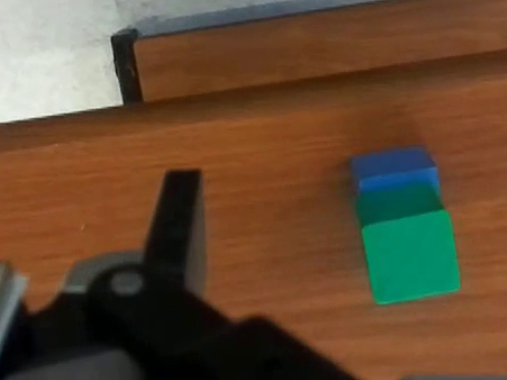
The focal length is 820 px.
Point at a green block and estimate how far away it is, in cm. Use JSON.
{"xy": [414, 256], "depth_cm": 27.1}
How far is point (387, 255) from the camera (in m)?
0.272
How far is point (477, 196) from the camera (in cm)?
33.4
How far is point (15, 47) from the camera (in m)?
1.122
